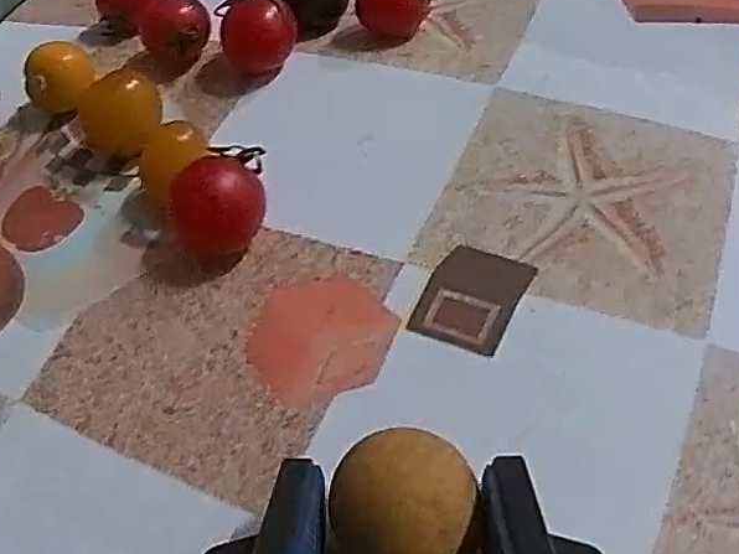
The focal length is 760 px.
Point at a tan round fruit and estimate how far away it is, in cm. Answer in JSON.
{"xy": [399, 500], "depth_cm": 10.3}
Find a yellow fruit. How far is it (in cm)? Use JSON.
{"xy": [61, 70], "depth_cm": 19.5}
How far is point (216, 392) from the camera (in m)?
0.15
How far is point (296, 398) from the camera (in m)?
0.14
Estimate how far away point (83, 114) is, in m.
0.18
